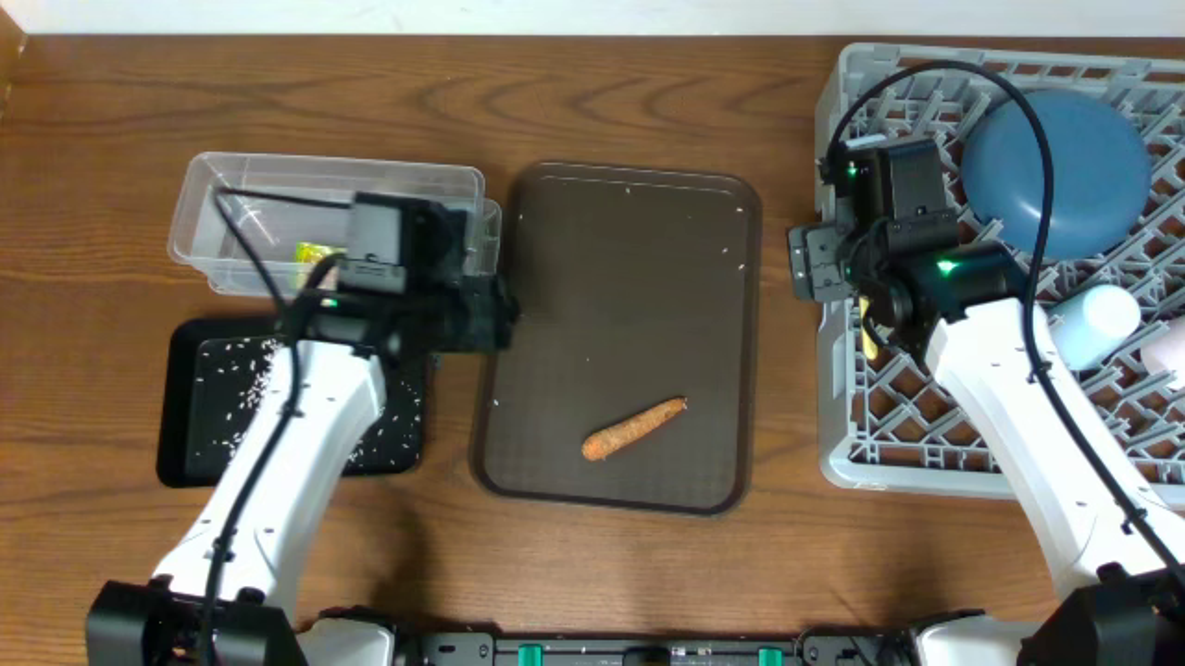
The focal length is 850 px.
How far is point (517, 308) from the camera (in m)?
0.804
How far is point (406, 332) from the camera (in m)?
0.588
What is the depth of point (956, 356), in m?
0.517
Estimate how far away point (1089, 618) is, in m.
0.400
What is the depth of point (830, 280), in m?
0.723
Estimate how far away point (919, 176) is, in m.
0.579
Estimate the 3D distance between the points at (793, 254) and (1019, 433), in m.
0.300
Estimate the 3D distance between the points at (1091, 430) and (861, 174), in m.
0.235
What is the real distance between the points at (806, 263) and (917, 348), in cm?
19.9
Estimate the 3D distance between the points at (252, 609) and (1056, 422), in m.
0.433
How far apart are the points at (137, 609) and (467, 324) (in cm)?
36.5
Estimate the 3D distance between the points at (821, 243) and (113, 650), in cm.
57.2
